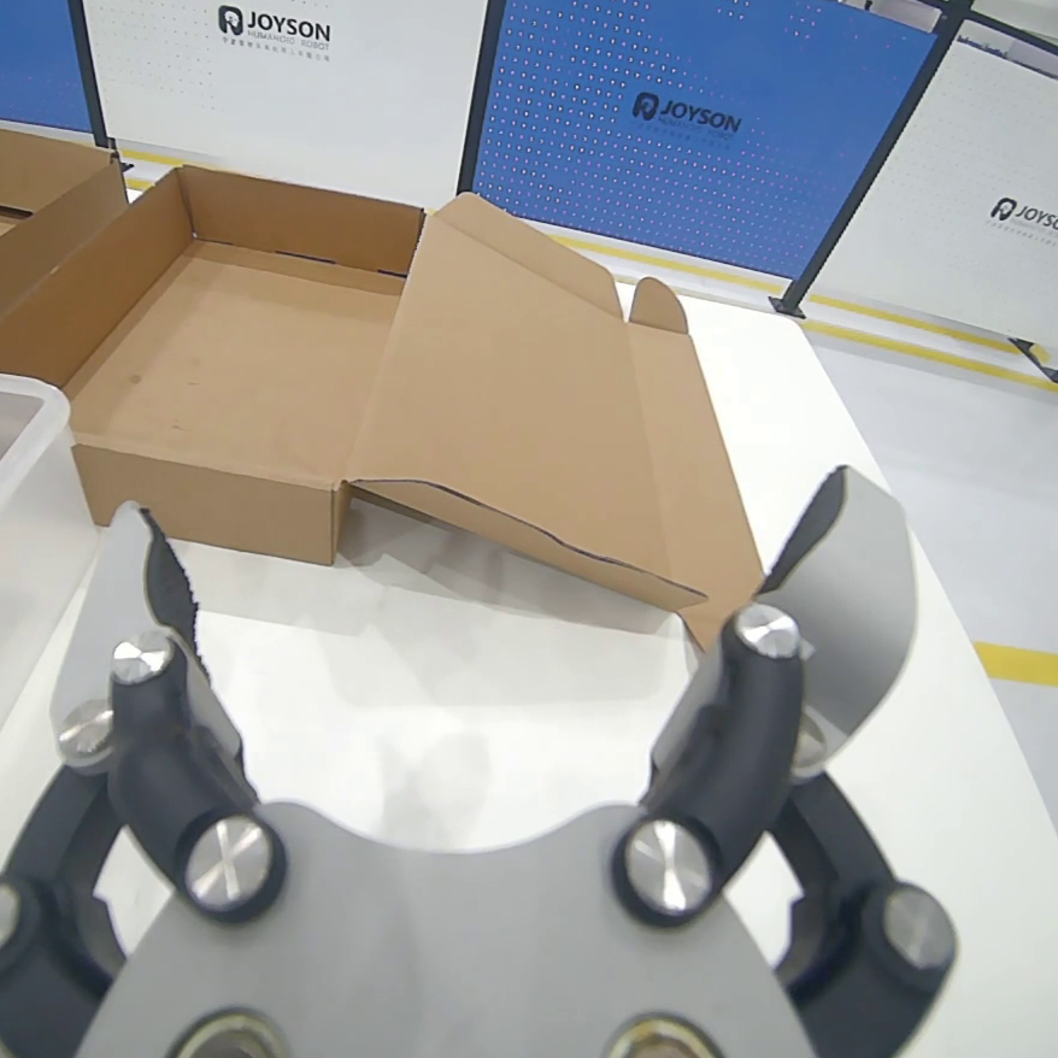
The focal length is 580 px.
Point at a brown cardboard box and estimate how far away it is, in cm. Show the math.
Position in the image: (239, 344)
Opposite edges: (15, 303), (723, 447)
Size in pixels = √((723 − 15)² + (447 − 303)²) = 722 px
Physical size ≈ 48.2 cm
Distance = focal length × physical size ÷ size in pixels = 580 × 48.2 ÷ 722 = 38.7 cm
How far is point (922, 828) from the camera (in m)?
0.27
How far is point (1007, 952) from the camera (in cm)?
23.7
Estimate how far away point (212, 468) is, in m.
0.27
